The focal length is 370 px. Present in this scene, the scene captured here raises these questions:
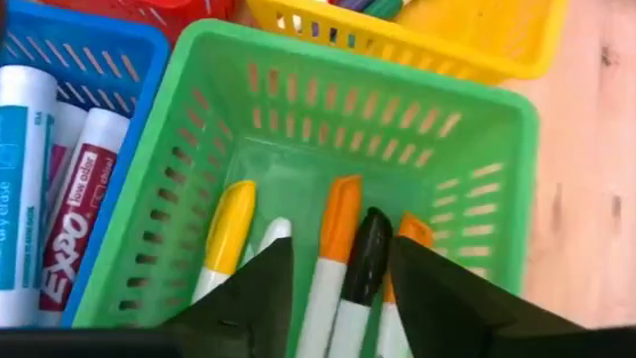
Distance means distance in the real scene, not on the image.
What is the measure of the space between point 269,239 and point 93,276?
0.067m

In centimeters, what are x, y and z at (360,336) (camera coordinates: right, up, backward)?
(1.6, -5.9, -13.6)

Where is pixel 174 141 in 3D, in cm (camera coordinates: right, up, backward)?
(-4.5, 1.2, -11.5)

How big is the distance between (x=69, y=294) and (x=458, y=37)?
20.3 cm

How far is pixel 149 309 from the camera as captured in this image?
12.1 centimetres

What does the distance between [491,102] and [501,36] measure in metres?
0.054

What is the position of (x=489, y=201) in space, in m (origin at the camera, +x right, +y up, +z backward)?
(0.054, -0.007, -0.118)

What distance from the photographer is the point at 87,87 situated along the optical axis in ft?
0.483

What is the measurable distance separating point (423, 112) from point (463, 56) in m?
0.021

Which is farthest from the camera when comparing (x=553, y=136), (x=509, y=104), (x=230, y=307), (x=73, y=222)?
(x=553, y=136)

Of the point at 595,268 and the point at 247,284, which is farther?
the point at 595,268

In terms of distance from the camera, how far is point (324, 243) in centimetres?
14.7

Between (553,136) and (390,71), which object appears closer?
(390,71)

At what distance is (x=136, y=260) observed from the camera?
110 millimetres

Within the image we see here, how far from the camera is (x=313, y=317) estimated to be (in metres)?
0.135

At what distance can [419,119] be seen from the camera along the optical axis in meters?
0.130

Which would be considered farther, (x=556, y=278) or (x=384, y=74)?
(x=556, y=278)

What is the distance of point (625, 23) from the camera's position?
0.190 metres

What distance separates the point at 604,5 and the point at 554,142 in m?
0.083

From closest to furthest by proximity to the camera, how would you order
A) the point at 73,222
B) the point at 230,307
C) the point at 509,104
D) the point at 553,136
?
the point at 230,307 → the point at 509,104 → the point at 73,222 → the point at 553,136

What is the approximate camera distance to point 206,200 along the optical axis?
0.484ft

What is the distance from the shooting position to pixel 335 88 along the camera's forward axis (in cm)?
12.6
